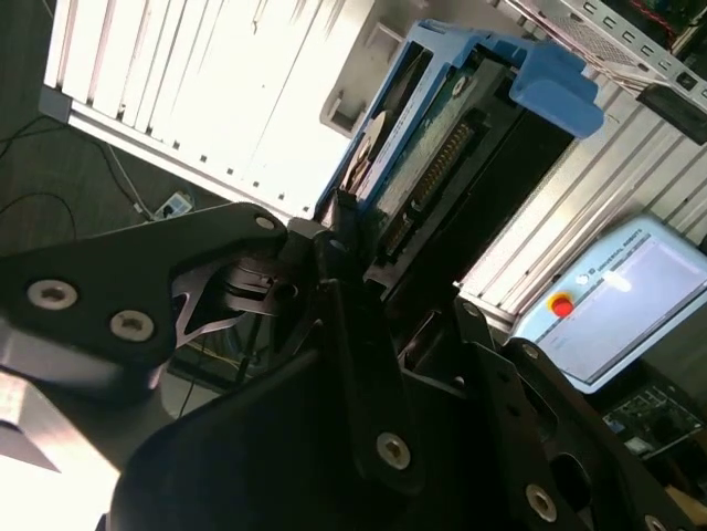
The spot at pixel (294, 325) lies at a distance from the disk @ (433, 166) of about 55 mm.
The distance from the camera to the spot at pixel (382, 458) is 63 mm.
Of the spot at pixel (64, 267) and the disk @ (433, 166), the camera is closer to the spot at pixel (64, 267).
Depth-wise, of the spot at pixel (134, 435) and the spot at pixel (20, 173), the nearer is the spot at pixel (134, 435).
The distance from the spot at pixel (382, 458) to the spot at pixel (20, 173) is 1869 mm.
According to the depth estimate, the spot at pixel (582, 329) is 710 mm from the camera.
